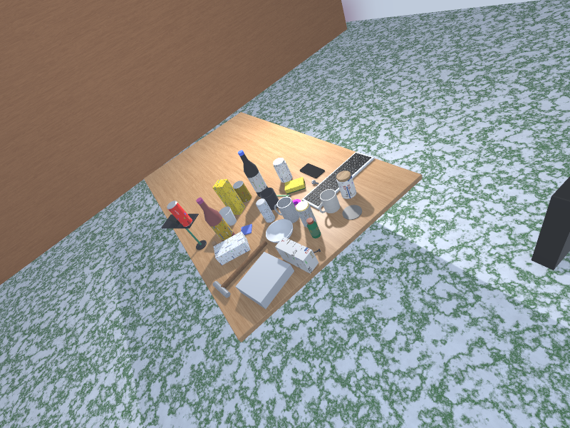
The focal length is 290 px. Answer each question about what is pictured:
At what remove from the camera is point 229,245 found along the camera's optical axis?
1429 millimetres

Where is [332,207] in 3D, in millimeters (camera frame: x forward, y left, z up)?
(1380, -225, 29)

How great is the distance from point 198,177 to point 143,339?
1.30 metres

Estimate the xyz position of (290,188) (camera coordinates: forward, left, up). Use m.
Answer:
(1.610, -0.030, 0.140)

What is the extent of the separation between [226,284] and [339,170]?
840 mm

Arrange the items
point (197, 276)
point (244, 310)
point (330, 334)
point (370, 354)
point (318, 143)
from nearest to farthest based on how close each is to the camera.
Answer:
point (244, 310) → point (370, 354) → point (330, 334) → point (318, 143) → point (197, 276)

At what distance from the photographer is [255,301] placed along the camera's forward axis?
118.9cm

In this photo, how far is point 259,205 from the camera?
1.44 meters

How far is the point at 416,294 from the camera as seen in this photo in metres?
1.68

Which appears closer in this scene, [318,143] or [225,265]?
[225,265]

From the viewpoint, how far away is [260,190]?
65.89 inches

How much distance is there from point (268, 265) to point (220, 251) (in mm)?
300

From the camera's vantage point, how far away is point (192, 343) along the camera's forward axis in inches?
79.74

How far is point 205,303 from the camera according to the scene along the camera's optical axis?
2232mm

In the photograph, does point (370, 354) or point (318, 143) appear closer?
point (370, 354)

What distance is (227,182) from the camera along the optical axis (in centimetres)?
156.9

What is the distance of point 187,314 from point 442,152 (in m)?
2.43
